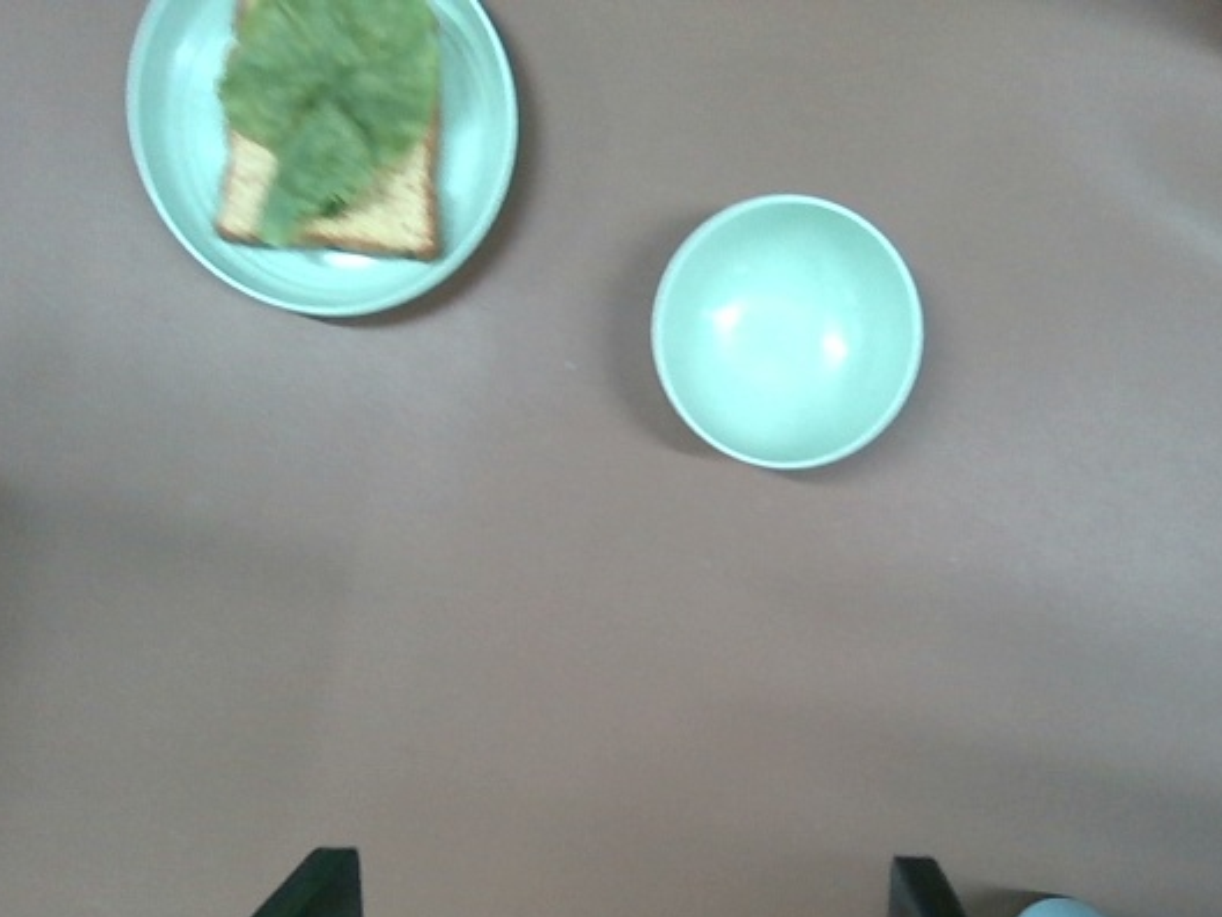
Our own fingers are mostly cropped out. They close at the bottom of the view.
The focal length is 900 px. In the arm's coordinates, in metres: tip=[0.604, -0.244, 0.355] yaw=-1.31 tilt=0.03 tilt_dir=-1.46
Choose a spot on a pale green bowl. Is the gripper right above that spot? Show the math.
Pale green bowl: at (785, 325)
Where the gripper would land: (647, 615)
Gap right in the image ≈ 0.079 m
Gap up in the image ≈ 0.162 m
Image right, in the arm's axes = (cos(yaw), sin(yaw)) = (cos(-1.31), sin(-1.31)) = (0.258, -0.966)
Image up, in the arm's axes = (-sin(yaw), cos(yaw)) = (0.966, 0.258)
Move = gap right × image right + gap up × image up = 0.079 × (0.258, -0.966) + 0.162 × (0.966, 0.258) = (0.177, -0.035) m
New position = tip + move = (0.604, -0.244) + (0.177, -0.035) = (0.781, -0.279) m
Distance to move = √(0.177² + (-0.035)²) = 0.180 m
Lined up (within 0.02 m)? 0.180 ≥ 0.02, so no
